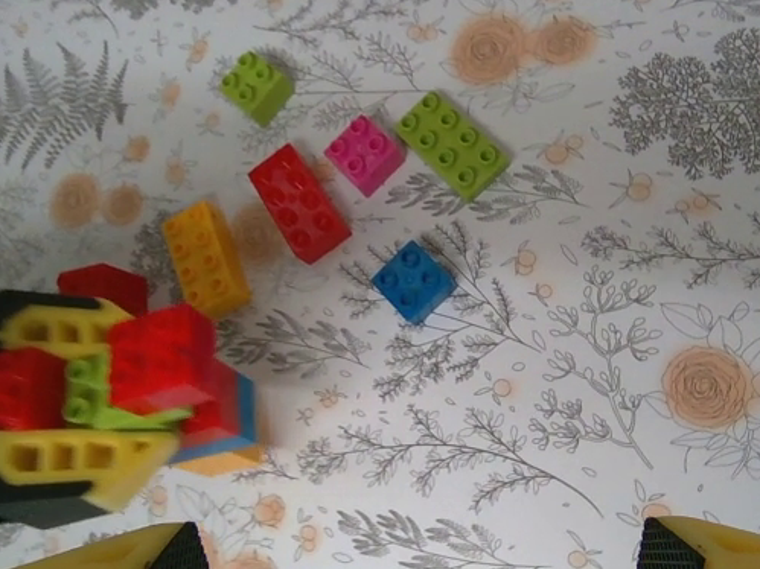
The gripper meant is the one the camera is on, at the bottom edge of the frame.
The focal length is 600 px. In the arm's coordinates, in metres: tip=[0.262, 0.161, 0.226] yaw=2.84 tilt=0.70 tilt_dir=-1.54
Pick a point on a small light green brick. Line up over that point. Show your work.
Small light green brick: at (256, 85)
Spot straight below the gripper: (534, 483)
Error right in the image ≈ -0.148 m
Error up in the image ≈ 0.234 m
Image right, in the arm's axes = (cos(yaw), sin(yaw)) = (cos(2.84), sin(2.84)) = (-0.955, 0.297)
Image up, in the arm's axes = (-sin(yaw), cos(yaw)) = (-0.297, -0.955)
Move = error right · image right + error up · image up = -0.148 · (-0.955, 0.297) + 0.234 · (-0.297, -0.955) = (0.072, -0.267) m
Goal = tip + move = (0.262, 0.161) + (0.072, -0.267) = (0.334, -0.106) m
Length of the move = √(0.072² + (-0.267)²) = 0.277 m
Lined up before moving (within 0.02 m)? 0.277 ≥ 0.02, so no
